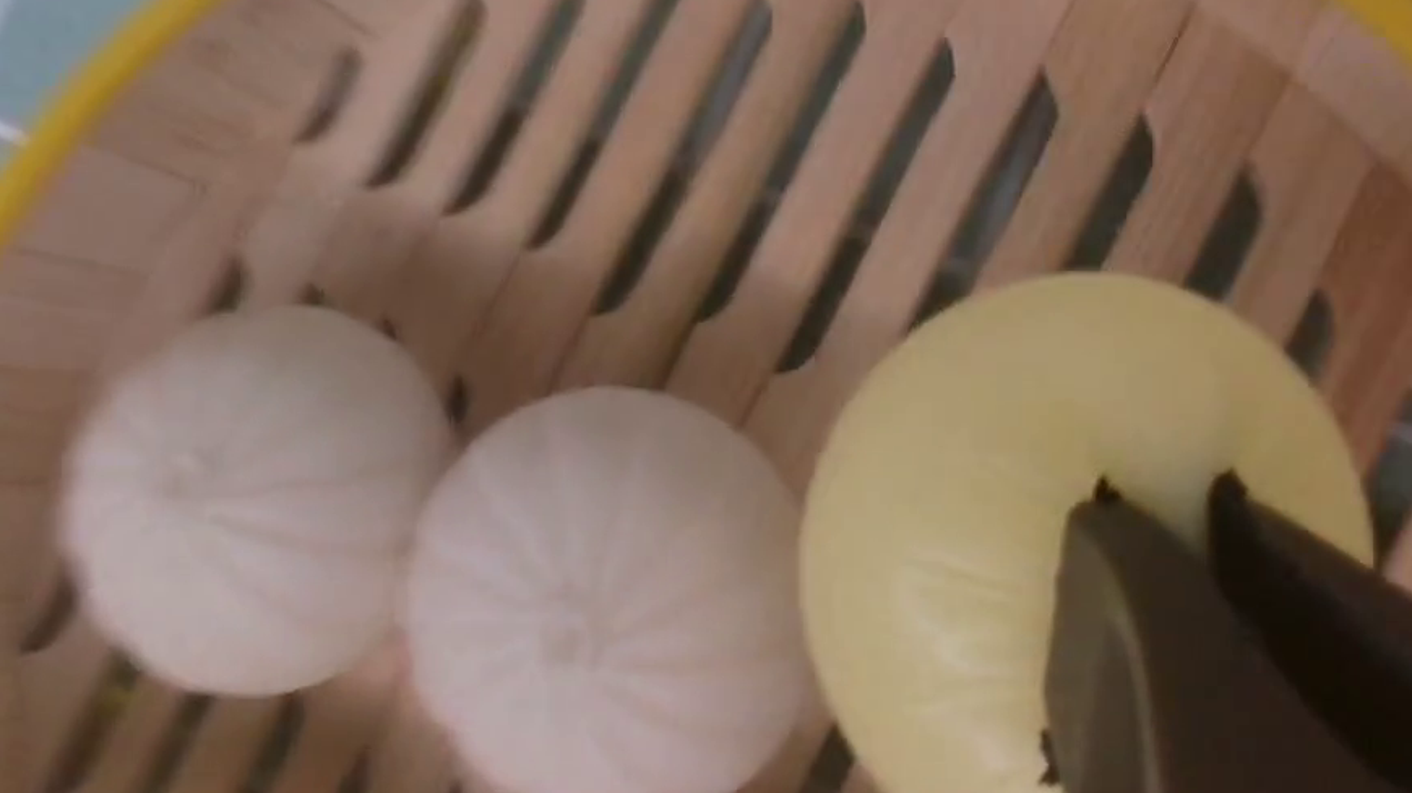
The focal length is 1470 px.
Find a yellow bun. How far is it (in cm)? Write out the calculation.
Location: (1084, 380)
Edges: (831, 702), (1267, 341)
Apparent span = √((1267 - 831)² + (702 - 341)²) = 566 px
Real span ≈ 4.8 cm
Distance = focal length × real span / apparent span = 1470 × 4.8 / 566 = 12.5 cm
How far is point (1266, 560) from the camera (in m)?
0.097
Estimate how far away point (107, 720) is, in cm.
22.3
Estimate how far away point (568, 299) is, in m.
0.218
